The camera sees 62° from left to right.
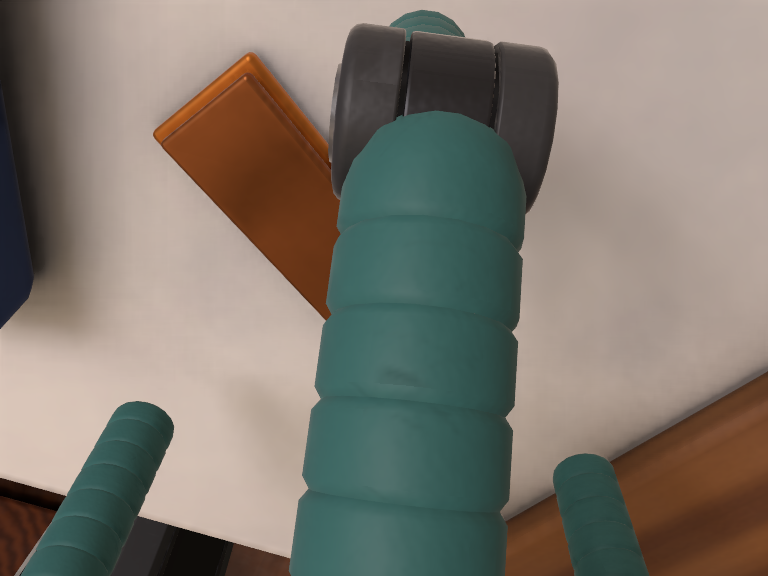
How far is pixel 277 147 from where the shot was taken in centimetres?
13.4

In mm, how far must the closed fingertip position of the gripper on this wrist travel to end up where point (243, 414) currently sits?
77

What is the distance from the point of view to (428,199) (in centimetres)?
4.1

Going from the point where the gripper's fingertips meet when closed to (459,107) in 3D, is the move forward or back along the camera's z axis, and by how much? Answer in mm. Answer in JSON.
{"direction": "back", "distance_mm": 85}

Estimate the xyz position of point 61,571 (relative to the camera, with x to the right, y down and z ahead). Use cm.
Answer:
(-5.4, 4.8, 10.8)

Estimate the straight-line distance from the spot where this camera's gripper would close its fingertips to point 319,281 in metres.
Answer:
0.030

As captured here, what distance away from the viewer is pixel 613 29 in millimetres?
125

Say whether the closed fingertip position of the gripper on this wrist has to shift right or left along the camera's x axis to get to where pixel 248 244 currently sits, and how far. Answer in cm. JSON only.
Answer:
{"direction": "left", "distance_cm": 3.3}

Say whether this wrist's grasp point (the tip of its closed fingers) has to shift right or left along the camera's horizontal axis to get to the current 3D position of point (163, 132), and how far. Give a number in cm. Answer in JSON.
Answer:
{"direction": "left", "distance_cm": 4.7}

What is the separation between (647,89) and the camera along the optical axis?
13.1 centimetres

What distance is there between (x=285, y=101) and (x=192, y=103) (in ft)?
0.065

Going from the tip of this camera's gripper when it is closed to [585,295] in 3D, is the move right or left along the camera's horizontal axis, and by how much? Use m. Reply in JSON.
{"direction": "right", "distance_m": 0.051}

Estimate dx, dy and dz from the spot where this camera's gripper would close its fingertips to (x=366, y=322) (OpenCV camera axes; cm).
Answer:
(0.0, -1.0, -9.0)

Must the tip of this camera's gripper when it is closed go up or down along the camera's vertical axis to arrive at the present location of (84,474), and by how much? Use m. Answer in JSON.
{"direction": "down", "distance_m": 0.025}

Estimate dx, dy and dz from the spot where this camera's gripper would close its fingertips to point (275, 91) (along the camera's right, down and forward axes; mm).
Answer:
(-22, -52, 1)

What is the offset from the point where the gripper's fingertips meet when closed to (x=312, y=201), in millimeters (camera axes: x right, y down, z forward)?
(-15, -31, 11)

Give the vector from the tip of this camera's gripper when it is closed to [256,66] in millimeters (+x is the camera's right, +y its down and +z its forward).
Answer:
(-25, -56, -1)

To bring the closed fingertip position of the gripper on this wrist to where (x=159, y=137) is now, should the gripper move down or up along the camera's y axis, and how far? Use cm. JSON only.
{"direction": "up", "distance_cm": 4.4}
